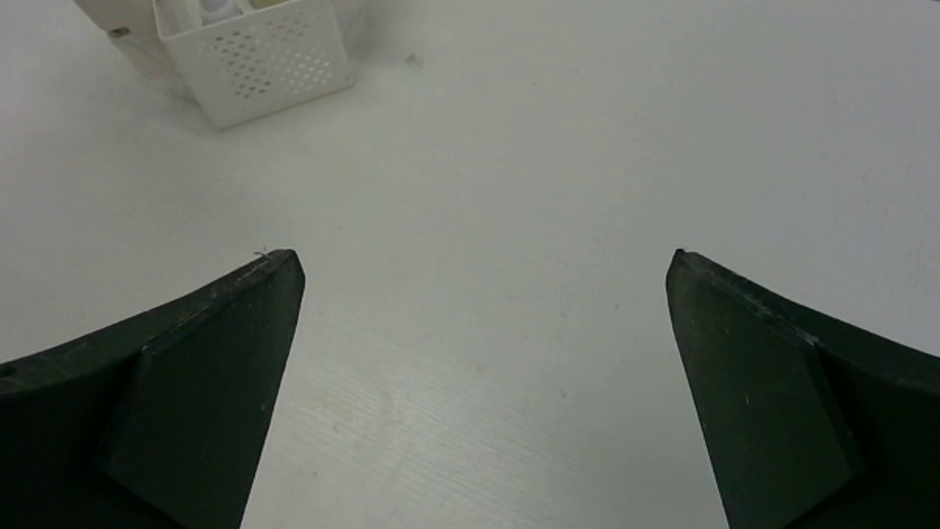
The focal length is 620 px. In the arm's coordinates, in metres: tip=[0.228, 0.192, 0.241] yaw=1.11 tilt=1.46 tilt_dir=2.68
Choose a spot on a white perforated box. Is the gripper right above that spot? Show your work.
White perforated box: pixel (270, 59)
Going straight down, the gripper lands at: (494, 455)
Gap right in the picture ≈ -0.166 m
Gap up in the picture ≈ 0.266 m
Picture right, in the arm's axes = (cos(yaw), sin(yaw)) = (cos(1.11), sin(1.11)) = (0.445, 0.896)
Picture up, in the arm's axes = (-sin(yaw), cos(yaw)) = (-0.896, 0.445)
Move = gap right × picture right + gap up × picture up = -0.166 × (0.445, 0.896) + 0.266 × (-0.896, 0.445) = (-0.312, -0.030) m
New position = tip + move = (0.228, 0.192) + (-0.312, -0.030) = (-0.084, 0.162) m
Length of the move = √((-0.312)² + (-0.030)²) = 0.313 m
Lined up (within 0.02 m)? 0.313 ≥ 0.02, so no
